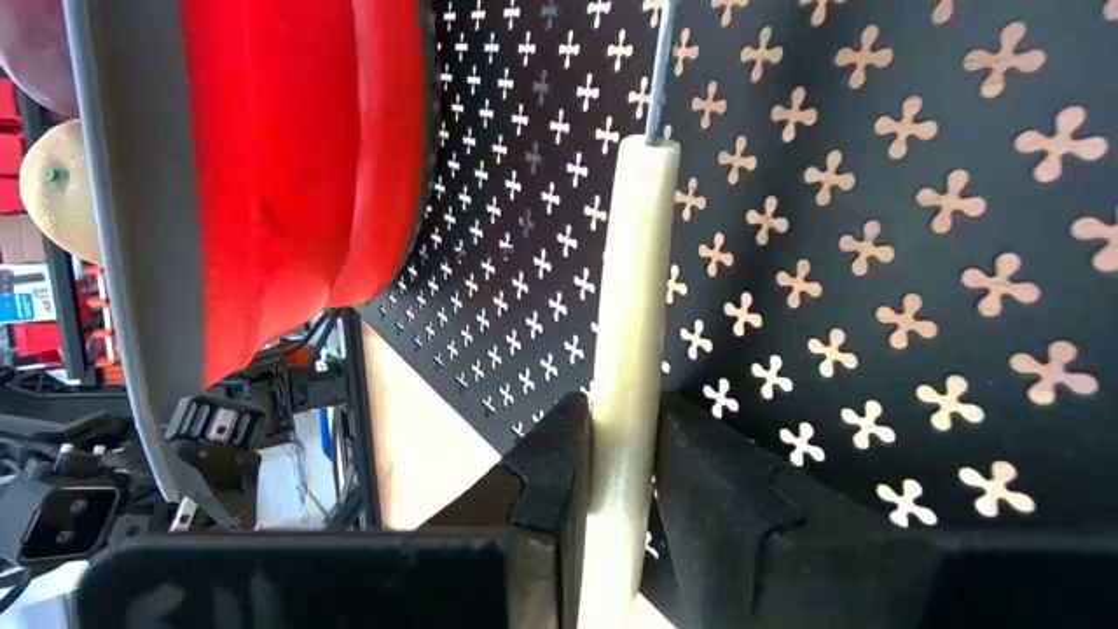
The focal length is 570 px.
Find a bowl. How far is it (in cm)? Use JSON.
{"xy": [289, 175], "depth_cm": 12.5}
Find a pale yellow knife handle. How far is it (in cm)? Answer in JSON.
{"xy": [628, 315], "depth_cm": 9.2}
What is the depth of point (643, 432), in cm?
9.5
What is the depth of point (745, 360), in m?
0.095
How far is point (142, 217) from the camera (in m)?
0.098
